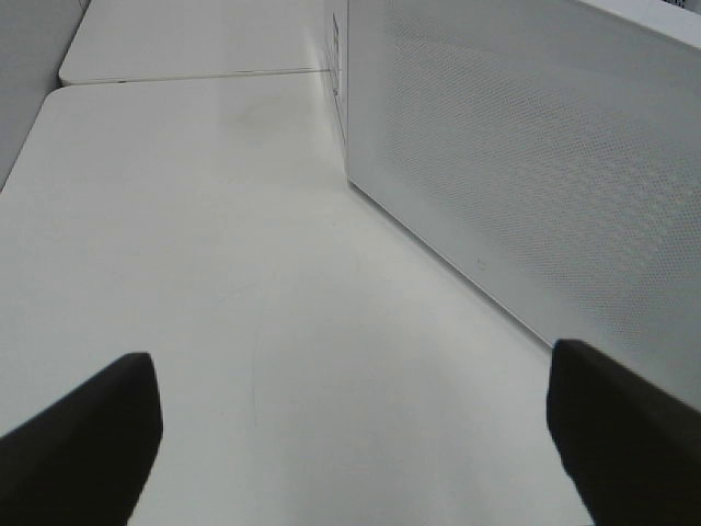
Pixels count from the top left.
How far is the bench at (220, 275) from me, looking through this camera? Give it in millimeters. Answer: ~474 mm
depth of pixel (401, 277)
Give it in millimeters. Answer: ~472 mm
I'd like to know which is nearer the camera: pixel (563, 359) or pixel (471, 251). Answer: pixel (563, 359)
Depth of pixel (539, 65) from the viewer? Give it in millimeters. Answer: ~311 mm
